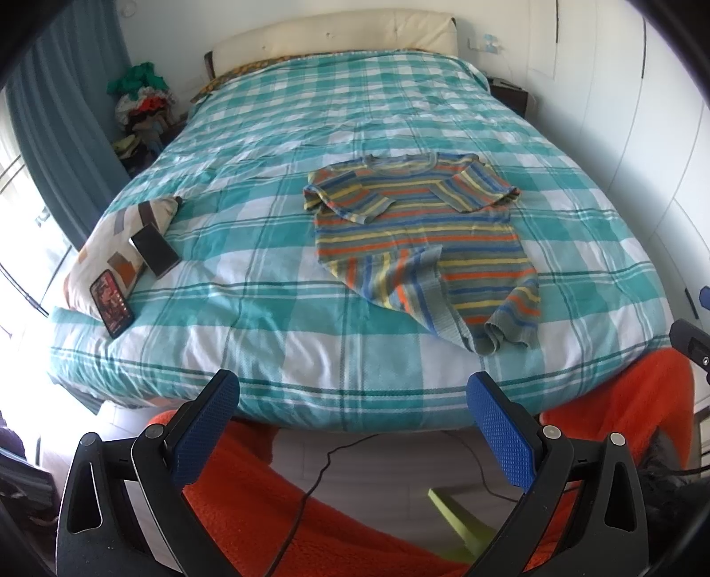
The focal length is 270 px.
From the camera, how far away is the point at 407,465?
0.63 meters

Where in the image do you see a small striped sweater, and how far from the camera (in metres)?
(422, 235), 0.444 metres

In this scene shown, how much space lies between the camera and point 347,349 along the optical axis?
0.34 meters

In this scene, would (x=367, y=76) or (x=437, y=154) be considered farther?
(x=367, y=76)

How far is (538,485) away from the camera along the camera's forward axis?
0.04 metres

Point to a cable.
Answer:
(302, 505)

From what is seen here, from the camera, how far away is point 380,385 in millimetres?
312

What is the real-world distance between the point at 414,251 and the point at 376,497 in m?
0.64

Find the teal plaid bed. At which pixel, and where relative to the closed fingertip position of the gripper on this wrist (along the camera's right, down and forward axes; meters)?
(311, 346), offset (-0.052, 0.033, 0.217)

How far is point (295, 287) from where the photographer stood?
41.8 centimetres

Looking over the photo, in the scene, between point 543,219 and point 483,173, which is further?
point 483,173

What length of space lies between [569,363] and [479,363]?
0.15m

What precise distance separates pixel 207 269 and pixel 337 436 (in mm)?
554

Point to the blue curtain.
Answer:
(53, 133)

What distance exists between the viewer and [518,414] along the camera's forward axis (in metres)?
0.07

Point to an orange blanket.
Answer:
(249, 511)

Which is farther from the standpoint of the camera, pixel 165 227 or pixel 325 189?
pixel 165 227

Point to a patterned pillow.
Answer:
[111, 240]

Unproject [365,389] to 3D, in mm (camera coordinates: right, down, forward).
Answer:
(17, 113, 312)

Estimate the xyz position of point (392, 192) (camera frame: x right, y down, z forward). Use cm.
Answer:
(8.2, -20.8, 52.6)

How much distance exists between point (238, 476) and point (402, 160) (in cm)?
67.6

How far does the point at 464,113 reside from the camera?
811mm

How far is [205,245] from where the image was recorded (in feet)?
1.69
